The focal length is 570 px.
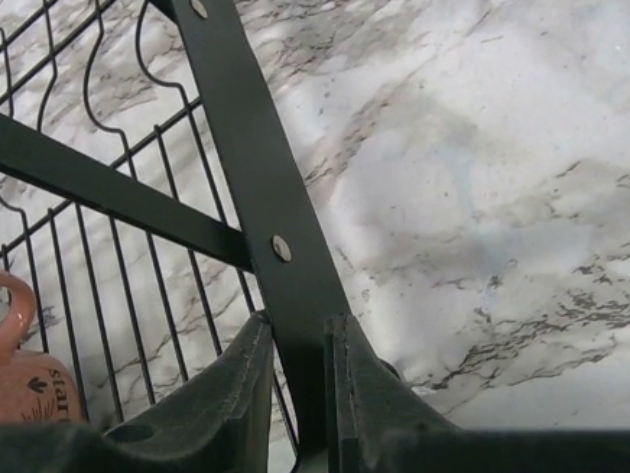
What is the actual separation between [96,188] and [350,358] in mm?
65

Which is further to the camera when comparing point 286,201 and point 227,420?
point 286,201

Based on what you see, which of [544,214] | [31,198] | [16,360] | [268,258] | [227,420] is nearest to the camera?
[227,420]

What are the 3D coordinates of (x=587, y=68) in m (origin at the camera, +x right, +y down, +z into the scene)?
(0.090, -0.055, 0.185)

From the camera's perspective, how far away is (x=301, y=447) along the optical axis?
0.131 metres

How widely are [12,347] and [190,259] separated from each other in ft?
0.255

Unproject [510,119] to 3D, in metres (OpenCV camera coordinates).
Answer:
(0.067, -0.040, 0.194)

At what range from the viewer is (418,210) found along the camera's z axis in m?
0.203

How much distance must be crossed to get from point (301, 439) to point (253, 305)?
9.9 cm

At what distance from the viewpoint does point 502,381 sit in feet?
0.570

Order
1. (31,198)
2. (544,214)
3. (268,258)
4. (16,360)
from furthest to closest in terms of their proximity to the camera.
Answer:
(31,198)
(16,360)
(544,214)
(268,258)

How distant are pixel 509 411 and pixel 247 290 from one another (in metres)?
0.111

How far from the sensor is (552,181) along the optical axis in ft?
0.594

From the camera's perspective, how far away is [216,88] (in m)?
0.190

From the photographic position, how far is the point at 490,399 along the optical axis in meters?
0.174

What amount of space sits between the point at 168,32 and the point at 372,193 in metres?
0.155

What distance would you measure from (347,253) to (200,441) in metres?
0.147

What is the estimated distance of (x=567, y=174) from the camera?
17.9 centimetres

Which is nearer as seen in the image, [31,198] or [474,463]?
[474,463]

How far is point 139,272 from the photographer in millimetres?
266

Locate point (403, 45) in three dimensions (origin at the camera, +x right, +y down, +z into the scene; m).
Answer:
(0.035, -0.074, 0.223)

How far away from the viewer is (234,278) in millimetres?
236

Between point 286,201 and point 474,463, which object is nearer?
point 474,463
